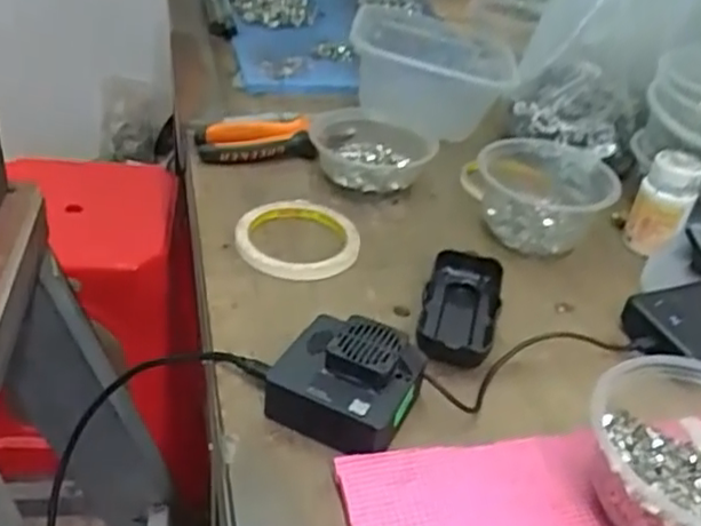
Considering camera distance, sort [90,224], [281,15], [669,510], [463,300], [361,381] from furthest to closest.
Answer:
[90,224] > [281,15] > [463,300] > [361,381] > [669,510]

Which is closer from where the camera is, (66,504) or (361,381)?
(361,381)

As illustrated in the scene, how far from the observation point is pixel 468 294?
0.568 m

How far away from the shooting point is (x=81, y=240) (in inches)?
42.44

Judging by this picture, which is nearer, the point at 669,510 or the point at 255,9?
the point at 669,510

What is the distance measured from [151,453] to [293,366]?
57.8 centimetres

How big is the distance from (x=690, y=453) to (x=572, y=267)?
0.210m

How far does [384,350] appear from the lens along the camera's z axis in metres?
0.441

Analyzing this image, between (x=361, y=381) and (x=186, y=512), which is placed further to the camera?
(x=186, y=512)

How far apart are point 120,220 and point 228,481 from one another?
73.0 centimetres

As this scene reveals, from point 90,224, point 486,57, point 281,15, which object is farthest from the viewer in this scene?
point 90,224

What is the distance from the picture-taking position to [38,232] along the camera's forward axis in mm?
677

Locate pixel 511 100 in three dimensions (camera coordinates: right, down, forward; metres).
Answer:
(0.160, -0.162, 0.741)

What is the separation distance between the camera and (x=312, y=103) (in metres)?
0.823

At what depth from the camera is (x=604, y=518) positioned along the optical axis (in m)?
0.398

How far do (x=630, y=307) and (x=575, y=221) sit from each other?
127mm

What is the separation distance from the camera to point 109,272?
0.969 metres

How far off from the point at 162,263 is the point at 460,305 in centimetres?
50.7

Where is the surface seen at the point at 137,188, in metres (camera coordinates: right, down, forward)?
(-0.305, -0.107, 1.069)

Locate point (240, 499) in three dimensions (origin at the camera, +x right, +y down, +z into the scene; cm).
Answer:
(-5.9, 12.7, 40.2)

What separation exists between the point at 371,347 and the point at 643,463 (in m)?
0.163

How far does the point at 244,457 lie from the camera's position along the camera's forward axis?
0.422 meters

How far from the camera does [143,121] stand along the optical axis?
162.0 centimetres
